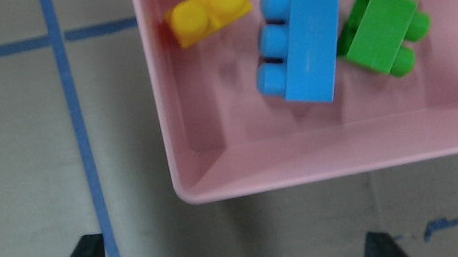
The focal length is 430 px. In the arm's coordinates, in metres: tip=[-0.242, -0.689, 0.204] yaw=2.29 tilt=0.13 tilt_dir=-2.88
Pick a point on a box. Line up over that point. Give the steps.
Box: pixel (302, 157)
Where the gripper would land: (208, 157)
Error right in the image ≈ 0.066 m
Error up in the image ≈ 0.004 m
Image right, in the arm's axes = (cos(yaw), sin(yaw)) = (cos(2.29), sin(2.29)) = (-0.659, 0.752)
Image up, in the arm's axes = (-sin(yaw), cos(yaw)) = (-0.752, -0.659)
Move = error right × image right + error up × image up = 0.066 × (-0.659, 0.752) + 0.004 × (-0.752, -0.659) = (-0.047, 0.047) m
Goal = tip + move = (-0.242, -0.689) + (-0.047, 0.047) = (-0.289, -0.642) m
Length of the move = √((-0.047)² + 0.047²) = 0.066 m
Lined up before the move (within 0.02 m)? 0.066 ≥ 0.02, so no
